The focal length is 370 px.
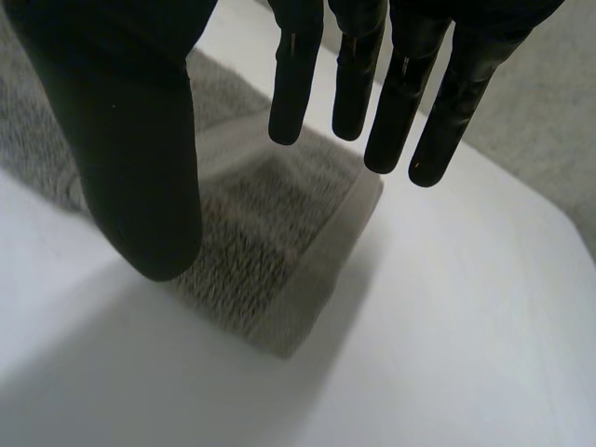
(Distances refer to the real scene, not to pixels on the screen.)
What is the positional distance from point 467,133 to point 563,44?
6.55 inches

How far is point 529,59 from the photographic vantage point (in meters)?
0.527

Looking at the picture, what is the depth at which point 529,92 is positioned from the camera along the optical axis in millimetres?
543

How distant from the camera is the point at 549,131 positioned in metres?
0.553

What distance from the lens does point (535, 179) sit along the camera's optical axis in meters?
0.587

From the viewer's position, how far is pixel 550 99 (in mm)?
536

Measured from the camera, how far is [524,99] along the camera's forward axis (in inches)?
21.63

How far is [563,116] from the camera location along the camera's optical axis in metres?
0.538

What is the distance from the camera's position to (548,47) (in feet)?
1.685

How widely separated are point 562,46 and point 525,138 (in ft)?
0.430

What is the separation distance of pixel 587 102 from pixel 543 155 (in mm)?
88

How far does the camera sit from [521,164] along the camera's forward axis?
1.923 feet

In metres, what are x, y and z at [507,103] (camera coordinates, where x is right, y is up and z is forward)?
(0.327, 0.180, 0.561)

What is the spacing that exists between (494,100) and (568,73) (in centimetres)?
9.6

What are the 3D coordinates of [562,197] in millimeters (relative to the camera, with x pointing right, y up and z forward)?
(429, 36, 581)

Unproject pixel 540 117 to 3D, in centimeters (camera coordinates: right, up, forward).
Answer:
(37.3, 15.6, 55.1)
